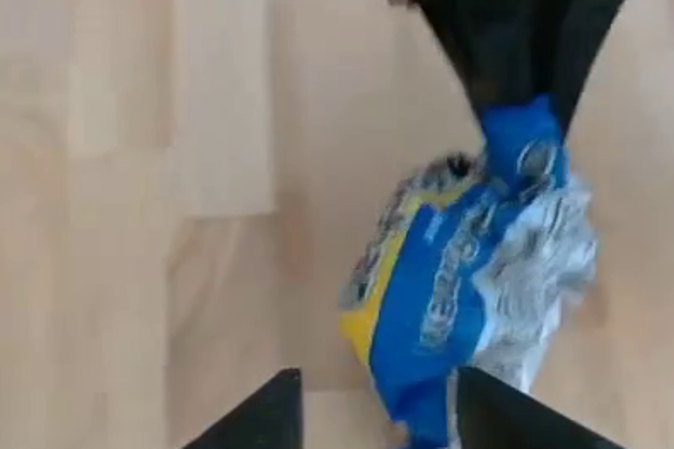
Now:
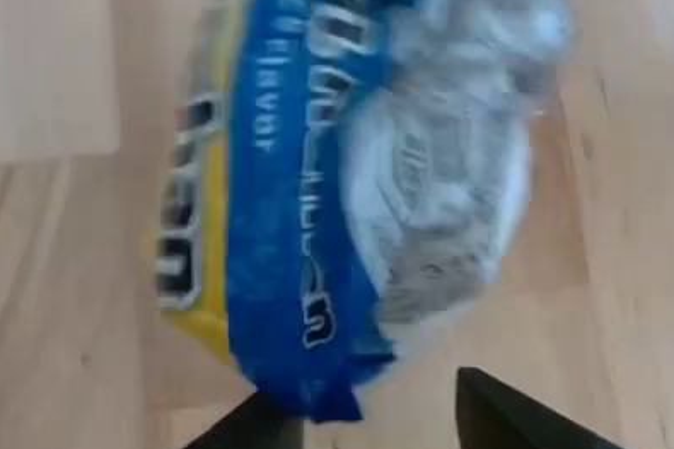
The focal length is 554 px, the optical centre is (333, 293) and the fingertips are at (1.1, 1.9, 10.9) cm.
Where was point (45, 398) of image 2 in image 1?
[215, 378]
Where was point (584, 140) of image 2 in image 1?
[606, 220]
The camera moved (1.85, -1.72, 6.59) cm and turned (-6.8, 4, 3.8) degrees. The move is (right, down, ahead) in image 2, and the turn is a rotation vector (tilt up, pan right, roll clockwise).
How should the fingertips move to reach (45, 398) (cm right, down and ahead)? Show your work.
In image 1: (215, 378)
Lens distortion: small
Corrected for the turn = (215, 378) rotated by (6.8, -4, -3.8) degrees = (179, 321)
Parallax in x = 179 - 45 = 134 px
Pixels from centre = 179 - 333 = -154 px
Depth = (focal length · move right - pixels from centre · move ahead) / parallax = (554 · 1.85 - (-154) · 6.59) / 134 = (1024.9 - (-1014.86)) / 134 = 2039.76 / 134 = 15.2 cm
Right of the camera = (x - centre x) · depth / focal length = (45 - 333) · 15.2 / 554 = -7.9 cm
Down from the camera = (y - centre y) · depth / focal length = (398 - 293) · 15.2 / 554 = 2.9 cm
Offset = (right, down, depth) - fingertips = (-7.9, 2.9, 15.2) - (1.1, 1.9, 10.9) = (-9.0, 1.0, 4.3) cm
Is that point where the fingertips would close? no
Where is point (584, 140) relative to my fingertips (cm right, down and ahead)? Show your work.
In image 1: (606, 220)
Lens distortion: small
Corrected for the turn = (606, 220) rotated by (6.8, -4, -3.8) degrees = (558, 138)
Parallax in x = 558 - 584 = -26 px
Pixels from centre = 558 - 333 = 225 px
Depth = (focal length · move right - pixels from centre · move ahead) / parallax = (554 · 1.85 - 225 · 6.59) / (-26) = (1024.9 - 1482.75) / (-26) = -457.85 / (-26) = 17.6 cm
Right of the camera = (x - centre x) · depth / focal length = (584 - 333) · 17.6 / 554 = 8.0 cm
Down from the camera = (y - centre y) · depth / focal length = (140 - 293) · 17.6 / 554 = -4.9 cm
Offset = (right, down, depth) - fingertips = (8.0, -4.9, 17.6) - (1.1, 1.9, 10.9) = (6.9, -6.8, 6.7) cm
Is that point where the fingertips would close? no
